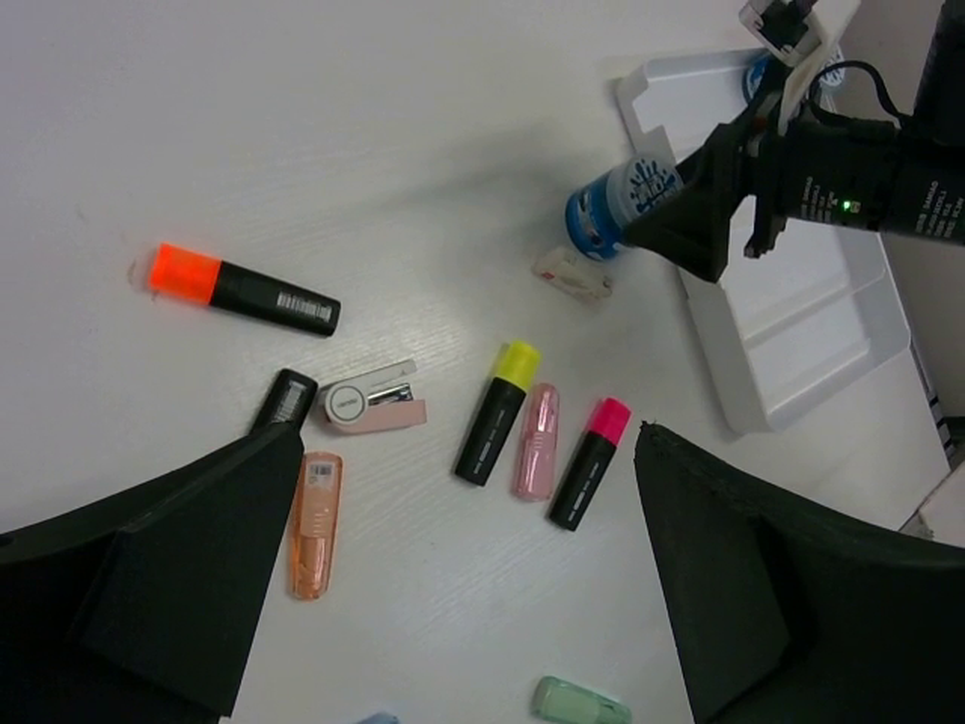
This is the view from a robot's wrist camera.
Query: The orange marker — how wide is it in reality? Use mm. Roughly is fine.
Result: 25 mm
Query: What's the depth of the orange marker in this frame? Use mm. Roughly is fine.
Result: 337 mm
